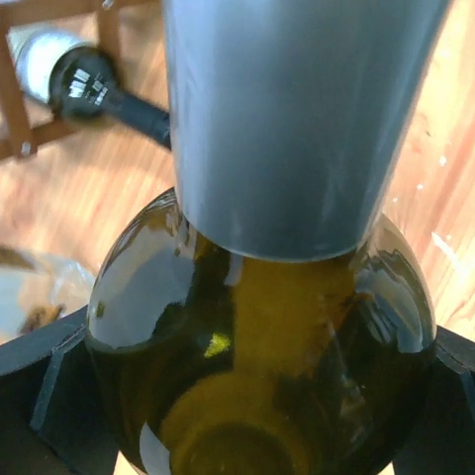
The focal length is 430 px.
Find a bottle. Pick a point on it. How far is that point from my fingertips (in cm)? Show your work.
Where the fingertips would meet: pixel (257, 295), depth: about 14.9 cm
Bottle: pixel (67, 71), depth: about 35.0 cm
Ahead = object depth - fingertip depth = 35.0 - 14.9 = 20.1 cm
Right of the fingertips: about -15.8 cm
Down from the fingertips: about -15.9 cm
Total distance = sqrt(ahead^2 + right^2 + down^2) = sqrt(20.1^2 + (-15.8)^2 + (-15.9)^2) = 30.1 cm
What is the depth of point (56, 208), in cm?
47.3
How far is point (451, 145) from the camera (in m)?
0.33
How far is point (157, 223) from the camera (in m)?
0.09
